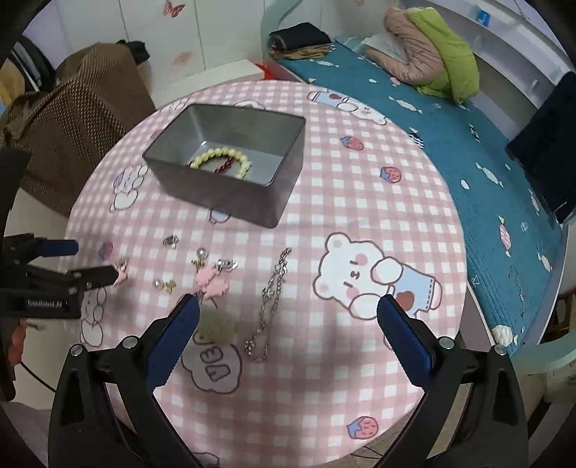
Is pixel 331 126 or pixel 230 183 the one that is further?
pixel 331 126

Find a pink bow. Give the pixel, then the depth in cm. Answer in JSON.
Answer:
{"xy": [211, 283], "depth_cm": 18.9}

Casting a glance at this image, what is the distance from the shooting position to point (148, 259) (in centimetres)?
19.9

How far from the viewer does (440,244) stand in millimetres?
205

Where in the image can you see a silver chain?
(272, 299)

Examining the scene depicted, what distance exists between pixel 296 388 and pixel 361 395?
0.057m

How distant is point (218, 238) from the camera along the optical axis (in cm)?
21.0

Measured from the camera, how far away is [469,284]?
1.528 ft

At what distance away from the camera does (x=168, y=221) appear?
21.8 centimetres

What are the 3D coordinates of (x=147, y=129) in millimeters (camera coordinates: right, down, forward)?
(-238, -179, 294)

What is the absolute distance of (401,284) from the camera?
0.189m

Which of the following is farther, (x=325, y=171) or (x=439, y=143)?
(x=439, y=143)

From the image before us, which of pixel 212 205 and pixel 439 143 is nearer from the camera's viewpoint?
pixel 212 205

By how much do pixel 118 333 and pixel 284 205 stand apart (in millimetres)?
224

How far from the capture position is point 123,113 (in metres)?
0.497

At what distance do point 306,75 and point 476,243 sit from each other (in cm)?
98.1

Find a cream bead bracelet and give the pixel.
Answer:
(221, 162)

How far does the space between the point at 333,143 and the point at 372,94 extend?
804 millimetres

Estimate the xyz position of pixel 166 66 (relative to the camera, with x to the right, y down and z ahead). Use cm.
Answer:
(-69.6, -96.7, 86.1)

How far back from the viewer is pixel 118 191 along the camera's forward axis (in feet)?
0.784
